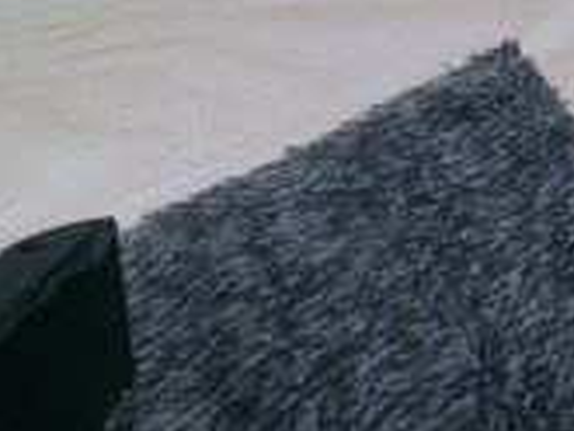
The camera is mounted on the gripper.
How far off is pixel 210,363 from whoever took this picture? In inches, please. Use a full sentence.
The z-distance from the camera to pixel 210,363 is 5.0 inches.

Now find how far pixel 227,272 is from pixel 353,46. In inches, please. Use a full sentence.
Taking depth into account, pixel 353,46 and pixel 227,272 are 2.7 inches apart.

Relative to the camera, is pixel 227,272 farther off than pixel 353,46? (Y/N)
N

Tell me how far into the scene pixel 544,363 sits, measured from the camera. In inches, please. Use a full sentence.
As far as I can tell, pixel 544,363 is 5.0 inches from the camera.

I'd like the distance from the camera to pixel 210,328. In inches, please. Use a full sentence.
Along the camera's viewing axis, pixel 210,328 is 5.1 inches out.

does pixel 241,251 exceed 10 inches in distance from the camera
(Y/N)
N

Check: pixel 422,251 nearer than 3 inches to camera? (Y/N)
N

